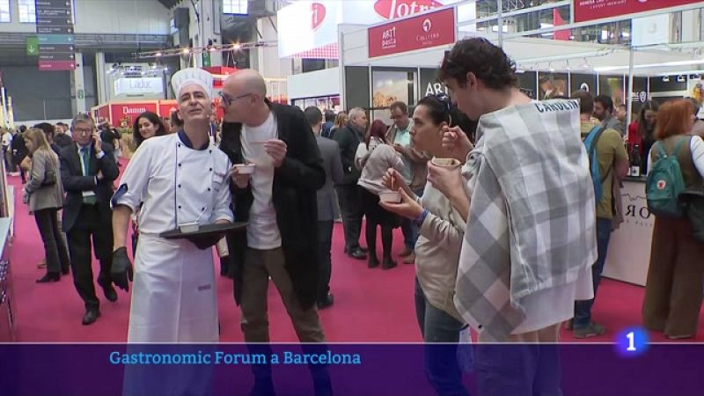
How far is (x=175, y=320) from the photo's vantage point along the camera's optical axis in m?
2.32

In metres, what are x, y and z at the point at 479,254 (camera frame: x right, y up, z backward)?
(0.29, -0.13, -1.38)

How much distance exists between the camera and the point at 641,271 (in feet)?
15.4

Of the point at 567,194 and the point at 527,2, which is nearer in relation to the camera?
the point at 567,194

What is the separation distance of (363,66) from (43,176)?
6.26 m

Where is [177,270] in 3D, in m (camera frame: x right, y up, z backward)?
(-0.67, -0.28, -2.30)

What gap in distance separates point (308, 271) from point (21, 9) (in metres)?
23.5

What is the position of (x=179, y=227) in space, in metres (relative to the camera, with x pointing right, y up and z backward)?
(-0.65, -0.11, -2.26)

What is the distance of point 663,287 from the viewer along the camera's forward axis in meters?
3.76

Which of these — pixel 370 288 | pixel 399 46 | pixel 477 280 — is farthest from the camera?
pixel 399 46

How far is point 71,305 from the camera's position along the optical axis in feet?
15.7

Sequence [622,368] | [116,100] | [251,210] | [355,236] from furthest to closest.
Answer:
[116,100], [355,236], [622,368], [251,210]

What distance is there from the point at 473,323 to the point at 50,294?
15.4 ft

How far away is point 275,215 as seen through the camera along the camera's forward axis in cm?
254

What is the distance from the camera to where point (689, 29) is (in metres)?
15.6

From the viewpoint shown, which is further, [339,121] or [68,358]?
[339,121]

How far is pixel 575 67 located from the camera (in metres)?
14.2

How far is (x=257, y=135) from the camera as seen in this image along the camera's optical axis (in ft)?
8.27

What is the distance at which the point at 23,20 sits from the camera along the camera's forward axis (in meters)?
22.9

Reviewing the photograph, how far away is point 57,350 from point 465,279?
312 cm

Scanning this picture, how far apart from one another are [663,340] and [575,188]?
2.75 meters

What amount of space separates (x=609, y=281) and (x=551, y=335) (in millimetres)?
3736

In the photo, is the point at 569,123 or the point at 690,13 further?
the point at 690,13
